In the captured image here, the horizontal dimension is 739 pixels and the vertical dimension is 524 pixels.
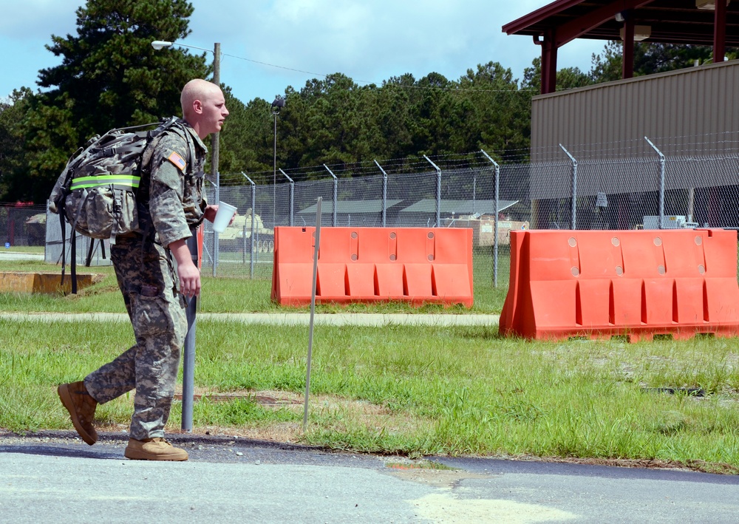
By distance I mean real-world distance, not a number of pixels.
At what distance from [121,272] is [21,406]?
8.37ft

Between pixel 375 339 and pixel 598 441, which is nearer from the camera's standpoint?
pixel 598 441

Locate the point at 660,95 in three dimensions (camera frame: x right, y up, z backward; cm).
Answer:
(638, 365, -4114)

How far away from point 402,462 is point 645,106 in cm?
3302

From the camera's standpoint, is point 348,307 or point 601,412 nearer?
point 601,412

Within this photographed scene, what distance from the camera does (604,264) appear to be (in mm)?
20063

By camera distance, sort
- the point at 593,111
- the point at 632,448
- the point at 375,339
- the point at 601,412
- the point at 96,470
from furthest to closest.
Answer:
the point at 593,111
the point at 375,339
the point at 601,412
the point at 632,448
the point at 96,470

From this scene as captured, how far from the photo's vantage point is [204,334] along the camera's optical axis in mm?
19254

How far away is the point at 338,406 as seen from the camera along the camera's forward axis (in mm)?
12729

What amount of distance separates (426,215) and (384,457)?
39913 millimetres

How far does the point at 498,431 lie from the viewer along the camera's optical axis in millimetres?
11086

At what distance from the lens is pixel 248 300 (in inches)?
1127

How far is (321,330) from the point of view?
20766mm

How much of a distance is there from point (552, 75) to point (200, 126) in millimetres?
41158

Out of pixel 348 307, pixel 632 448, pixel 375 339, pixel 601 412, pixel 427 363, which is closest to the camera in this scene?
pixel 632 448

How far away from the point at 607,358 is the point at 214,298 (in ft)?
43.7

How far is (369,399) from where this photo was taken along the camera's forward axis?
43.1ft

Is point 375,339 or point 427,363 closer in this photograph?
point 427,363

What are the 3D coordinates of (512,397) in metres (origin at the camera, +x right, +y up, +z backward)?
(1.00, -0.95, -13.14)

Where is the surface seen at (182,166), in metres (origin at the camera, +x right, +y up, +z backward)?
(-0.91, 0.46, -9.10)

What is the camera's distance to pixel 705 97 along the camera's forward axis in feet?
126

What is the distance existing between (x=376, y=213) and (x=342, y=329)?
2662 centimetres

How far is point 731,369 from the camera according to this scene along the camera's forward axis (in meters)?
16.2
